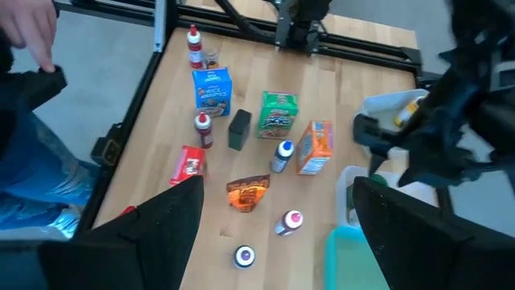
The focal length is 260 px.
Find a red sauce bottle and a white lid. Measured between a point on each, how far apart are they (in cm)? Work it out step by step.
Red sauce bottle: at (203, 119), depth ≈ 50.5 cm
White lid: at (244, 254), depth ≈ 40.8 cm
Difference across the image ≈ 23.5 cm
Depth difference = 50.5 - 40.8 = 9.7 cm
Total distance = √(difference across the image² + depth difference²) = √(23.5² + 9.7²) = 25.4 cm
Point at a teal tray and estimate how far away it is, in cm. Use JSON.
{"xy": [352, 271], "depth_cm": 50.8}
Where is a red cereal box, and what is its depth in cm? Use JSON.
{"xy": [191, 166], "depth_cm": 43.4}
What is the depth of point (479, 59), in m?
0.268
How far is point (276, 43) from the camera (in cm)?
74.0
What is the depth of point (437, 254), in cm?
6.4
